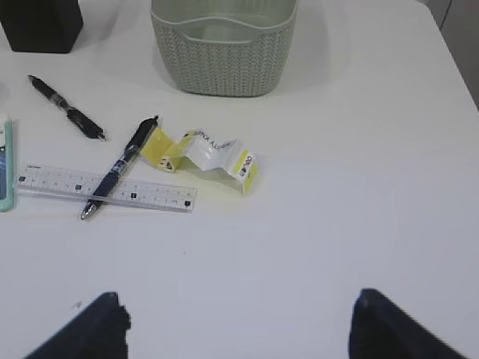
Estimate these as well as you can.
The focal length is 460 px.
Q1. Turning the photo upside down by flipping it top to bottom, on which side would the black pen @ (91,130) appear, right or left?
A1. left

Q2. If only the left half of the picture were blacked out, would the ruler @ (55,182) be mostly blacked out too?
A2. yes

Q3. Where should a robot be, right or left of the black pen @ (91,130), to push it away from the side edge of the picture it's nearest?
A3. left

